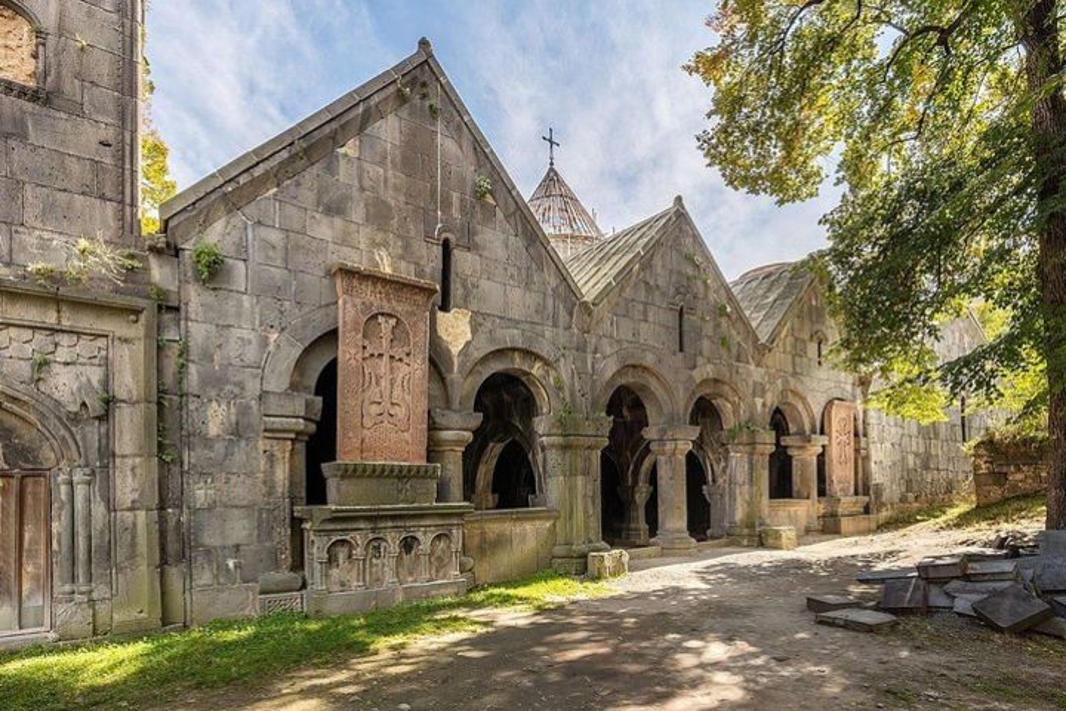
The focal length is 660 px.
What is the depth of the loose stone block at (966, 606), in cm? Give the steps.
Opposite edges: (952, 610), (986, 595)
Physical size ≈ 35.5 cm
Apparent size = √((986 − 952)² + (610 − 595)²) = 37 px
Depth = focal length × physical size ÷ apparent size = 660 × 35.5 ÷ 37 = 633.2 cm
